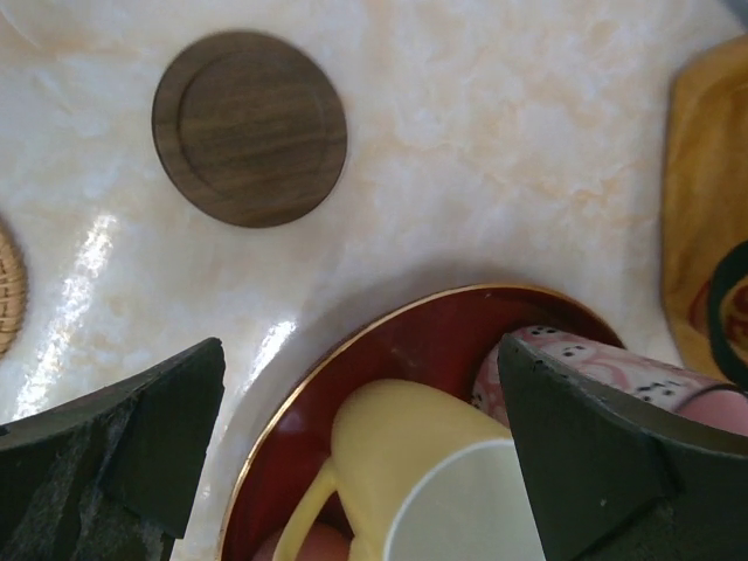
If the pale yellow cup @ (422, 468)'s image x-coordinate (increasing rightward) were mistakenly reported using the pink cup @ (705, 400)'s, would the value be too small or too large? too large
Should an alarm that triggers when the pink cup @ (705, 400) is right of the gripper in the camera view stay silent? no
